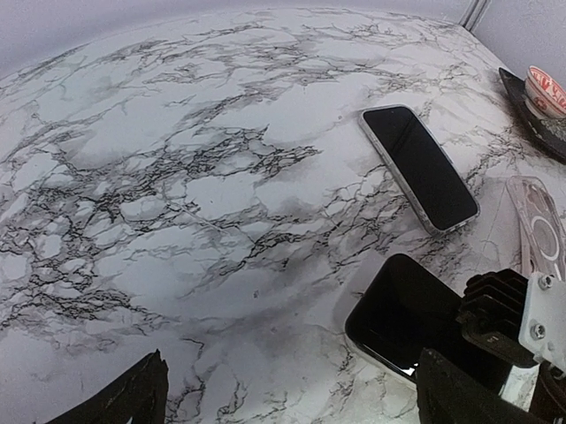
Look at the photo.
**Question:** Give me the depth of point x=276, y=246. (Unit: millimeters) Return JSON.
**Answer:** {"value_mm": 223}

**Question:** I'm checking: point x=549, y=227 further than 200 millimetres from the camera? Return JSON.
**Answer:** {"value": true}

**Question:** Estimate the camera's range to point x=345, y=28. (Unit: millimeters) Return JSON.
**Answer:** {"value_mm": 410}

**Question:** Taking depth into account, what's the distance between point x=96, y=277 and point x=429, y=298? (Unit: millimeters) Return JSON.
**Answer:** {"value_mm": 247}

